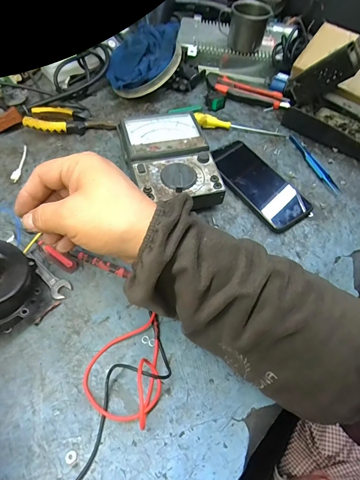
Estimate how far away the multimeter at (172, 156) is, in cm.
42.7
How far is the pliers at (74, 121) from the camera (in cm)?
48.1
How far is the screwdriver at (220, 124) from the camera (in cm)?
50.9
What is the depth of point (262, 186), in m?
0.430
